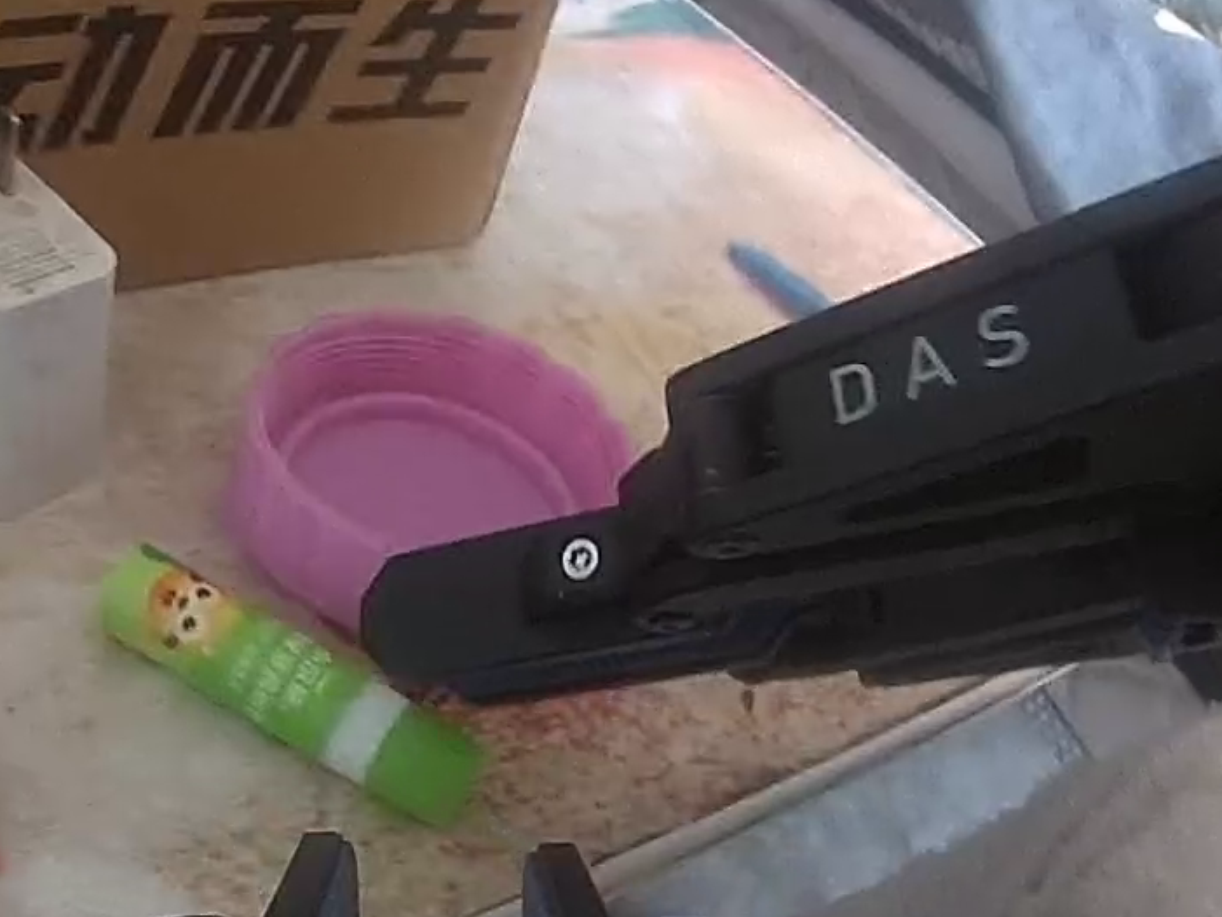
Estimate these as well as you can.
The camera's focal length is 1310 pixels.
Width of the green glue stick near (291, 682) greater than 3 cm? (Y/N)
N
What's the physical length of the green glue stick near (291, 682)? Answer in a sentence.
The overall length of the green glue stick near (291, 682) works out to 6.6 cm.
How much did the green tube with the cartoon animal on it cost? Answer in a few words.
Can't tell from the photo.
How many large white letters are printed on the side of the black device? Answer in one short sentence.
There are three large white letters on it.
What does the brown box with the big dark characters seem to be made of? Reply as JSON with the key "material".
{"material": "cardboard"}
